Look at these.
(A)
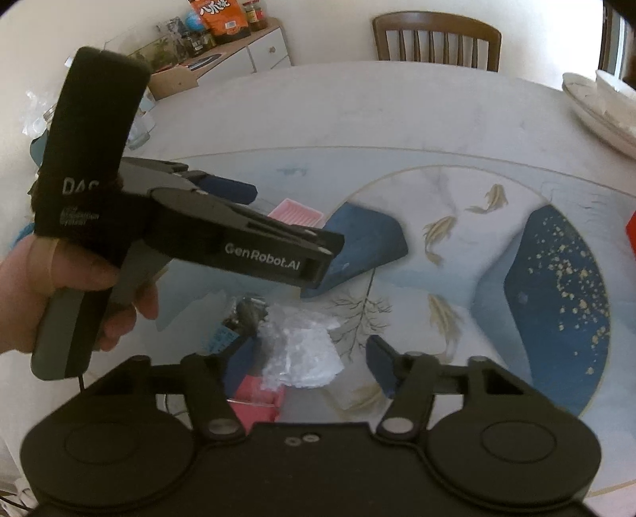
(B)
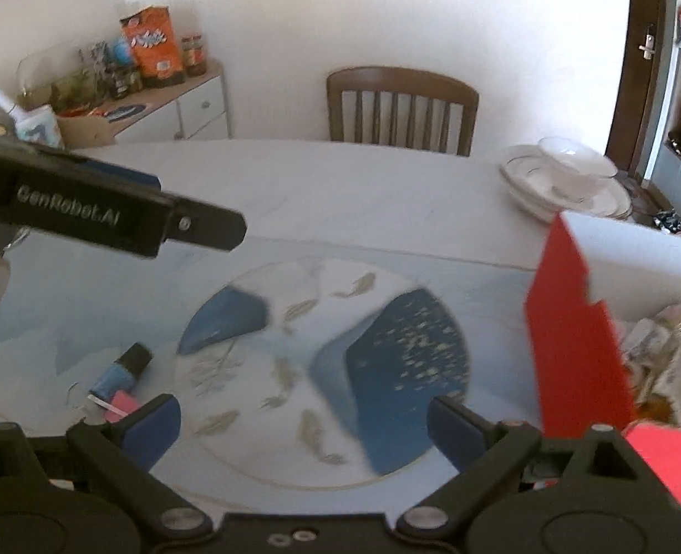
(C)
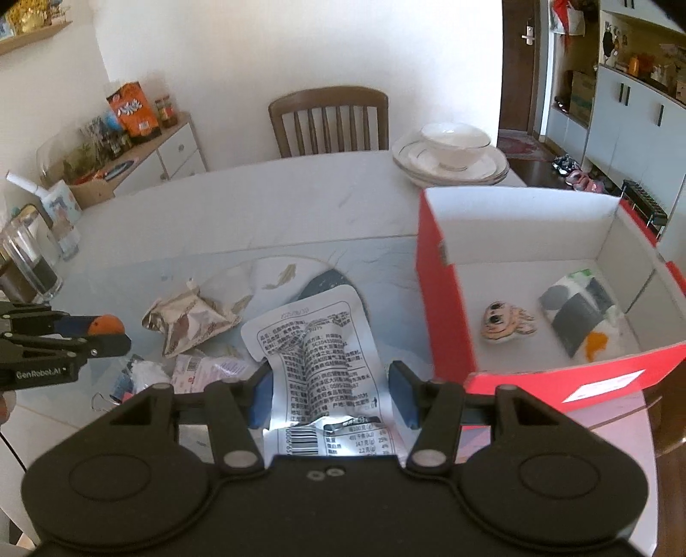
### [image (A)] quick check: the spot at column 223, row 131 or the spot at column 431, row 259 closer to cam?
Of the spot at column 223, row 131 and the spot at column 431, row 259, the one in front from the camera's view is the spot at column 431, row 259.

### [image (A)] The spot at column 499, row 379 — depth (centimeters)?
The image puts the spot at column 499, row 379 at a depth of 7 cm.

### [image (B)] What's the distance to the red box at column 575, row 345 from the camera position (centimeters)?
From the lens, the red box at column 575, row 345 is about 24 cm away.

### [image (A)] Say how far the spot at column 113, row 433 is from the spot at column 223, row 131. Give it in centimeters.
Between the spot at column 113, row 433 and the spot at column 223, row 131, the distance is 40 cm.

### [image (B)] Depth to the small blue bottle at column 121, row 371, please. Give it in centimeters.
Looking through the camera, the small blue bottle at column 121, row 371 is about 27 cm away.

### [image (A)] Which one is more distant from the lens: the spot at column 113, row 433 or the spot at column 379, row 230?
Of the two, the spot at column 113, row 433 and the spot at column 379, row 230, the farther is the spot at column 379, row 230.

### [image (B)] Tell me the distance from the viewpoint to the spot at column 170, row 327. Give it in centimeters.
The depth at the spot at column 170, row 327 is 34 cm.

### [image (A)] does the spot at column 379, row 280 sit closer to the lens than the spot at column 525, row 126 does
Yep.

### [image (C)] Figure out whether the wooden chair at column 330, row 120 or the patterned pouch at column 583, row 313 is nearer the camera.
The patterned pouch at column 583, row 313 and the wooden chair at column 330, row 120 differ in depth, and the closer of them is the patterned pouch.

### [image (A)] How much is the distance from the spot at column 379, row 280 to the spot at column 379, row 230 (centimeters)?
The straight-line distance between the spot at column 379, row 280 and the spot at column 379, row 230 is 4 cm.

